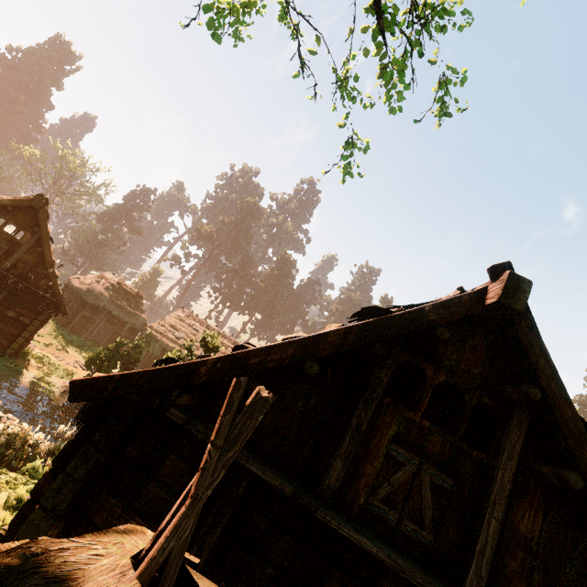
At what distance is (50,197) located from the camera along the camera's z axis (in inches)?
2169

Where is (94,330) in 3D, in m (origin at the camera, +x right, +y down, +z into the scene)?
(-19.33, 3.60, 28.44)

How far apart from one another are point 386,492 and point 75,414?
1760 centimetres

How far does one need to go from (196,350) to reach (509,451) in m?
31.0

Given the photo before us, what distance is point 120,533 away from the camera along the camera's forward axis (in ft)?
5.24

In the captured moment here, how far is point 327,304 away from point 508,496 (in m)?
73.6

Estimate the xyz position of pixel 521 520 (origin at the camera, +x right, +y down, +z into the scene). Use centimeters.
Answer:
(312, 311, 402)

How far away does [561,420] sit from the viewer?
12.9 ft

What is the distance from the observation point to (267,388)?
4.48m

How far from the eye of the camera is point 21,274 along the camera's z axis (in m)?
15.4

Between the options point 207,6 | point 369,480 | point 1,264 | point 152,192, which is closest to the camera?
point 369,480

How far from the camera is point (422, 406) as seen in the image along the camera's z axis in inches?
174

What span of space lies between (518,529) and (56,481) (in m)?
5.94

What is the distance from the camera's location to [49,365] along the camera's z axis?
1828 centimetres

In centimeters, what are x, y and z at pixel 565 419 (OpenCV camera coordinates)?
(366, 170, 395)

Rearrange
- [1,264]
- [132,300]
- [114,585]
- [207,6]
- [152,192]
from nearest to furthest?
1. [114,585]
2. [207,6]
3. [1,264]
4. [132,300]
5. [152,192]

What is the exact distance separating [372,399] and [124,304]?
31537 mm

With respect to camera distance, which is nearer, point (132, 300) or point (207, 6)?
point (207, 6)

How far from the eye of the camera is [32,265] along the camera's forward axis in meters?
16.5

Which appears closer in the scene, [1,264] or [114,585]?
[114,585]

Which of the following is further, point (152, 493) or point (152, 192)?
point (152, 192)

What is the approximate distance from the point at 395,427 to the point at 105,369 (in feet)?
61.7

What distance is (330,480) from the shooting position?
13.1ft
